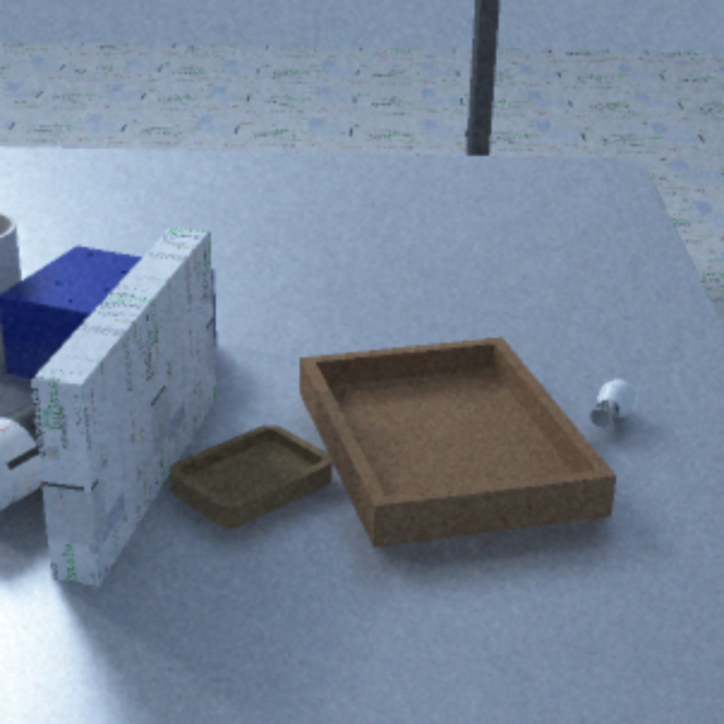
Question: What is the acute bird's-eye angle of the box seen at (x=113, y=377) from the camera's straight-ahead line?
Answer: 11°

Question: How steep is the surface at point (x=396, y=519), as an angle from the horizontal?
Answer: 90°

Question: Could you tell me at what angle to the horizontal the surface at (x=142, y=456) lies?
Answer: 90°

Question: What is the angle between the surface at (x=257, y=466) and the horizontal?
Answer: 0°

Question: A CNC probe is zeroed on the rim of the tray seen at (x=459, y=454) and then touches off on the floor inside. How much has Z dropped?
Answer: 2 cm

